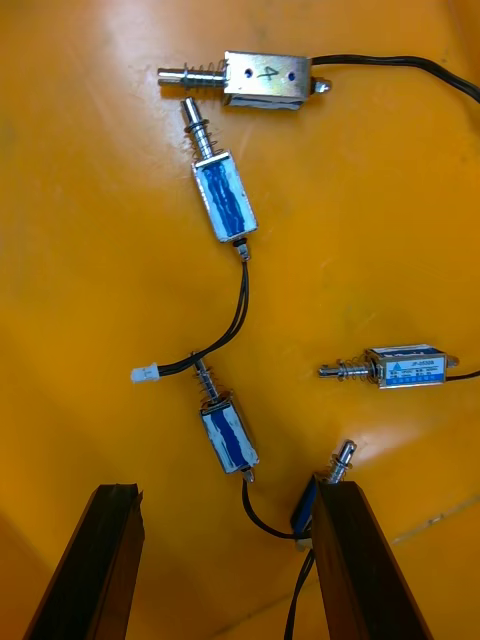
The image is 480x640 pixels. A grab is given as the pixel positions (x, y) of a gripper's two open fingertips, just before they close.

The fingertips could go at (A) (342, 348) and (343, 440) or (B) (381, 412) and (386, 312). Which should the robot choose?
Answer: B

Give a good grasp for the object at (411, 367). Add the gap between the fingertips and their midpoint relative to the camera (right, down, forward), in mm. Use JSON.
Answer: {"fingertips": [[373, 326], [373, 402]], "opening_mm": 35, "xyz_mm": [63, 24, 172]}

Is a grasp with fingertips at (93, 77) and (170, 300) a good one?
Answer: No

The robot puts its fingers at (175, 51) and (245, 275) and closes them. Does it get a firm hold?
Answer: Yes

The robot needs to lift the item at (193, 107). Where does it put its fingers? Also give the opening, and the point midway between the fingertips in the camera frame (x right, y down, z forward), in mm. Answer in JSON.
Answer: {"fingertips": [[177, 232], [321, 41]], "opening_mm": 87, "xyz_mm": [6, -64, 147]}

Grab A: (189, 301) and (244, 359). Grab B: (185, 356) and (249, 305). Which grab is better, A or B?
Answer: A

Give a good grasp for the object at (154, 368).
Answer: [[190, 305], [238, 360]]

